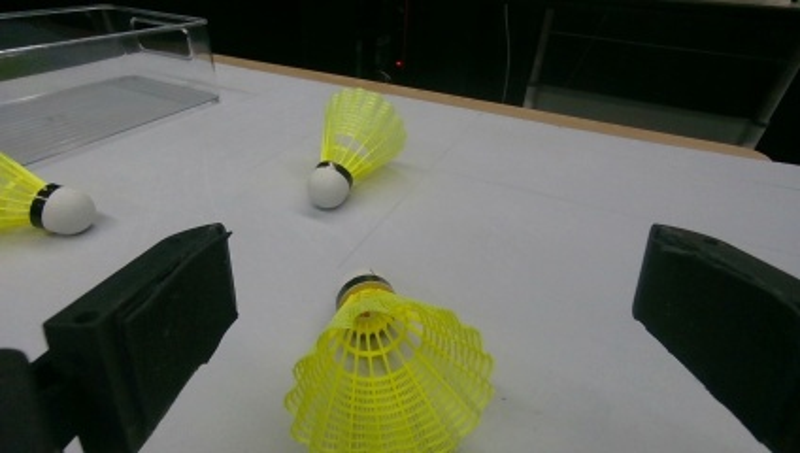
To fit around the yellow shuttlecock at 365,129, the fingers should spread 4.9 centimetres.
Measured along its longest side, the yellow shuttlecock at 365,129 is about 7.4 centimetres.
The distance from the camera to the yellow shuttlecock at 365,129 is 27.6 centimetres.
